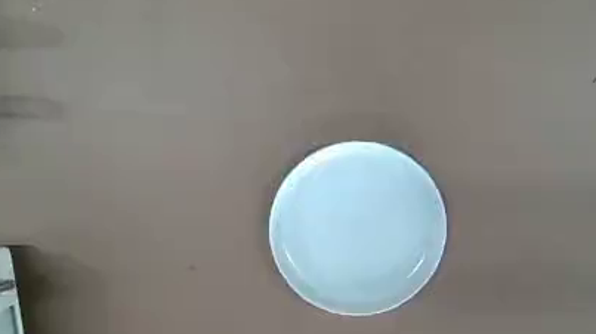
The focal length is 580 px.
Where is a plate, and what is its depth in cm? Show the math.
Location: (358, 210)
Endpoints: (269, 229), (445, 229)
Size in pixels = 445 - 269 = 176 px
Physical size ≈ 18.4 cm
Depth = focal length · physical size / size in pixels = 580 · 18.4 / 176 = 60.6 cm
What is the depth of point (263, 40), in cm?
58.4
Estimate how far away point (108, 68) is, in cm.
59.4
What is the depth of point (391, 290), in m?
0.62
